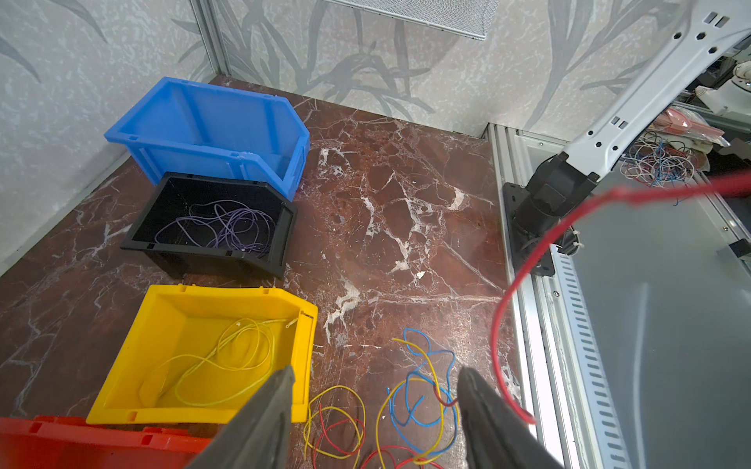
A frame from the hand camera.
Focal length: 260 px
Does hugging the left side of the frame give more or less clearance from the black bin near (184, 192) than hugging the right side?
less

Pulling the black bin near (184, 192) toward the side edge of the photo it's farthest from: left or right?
right

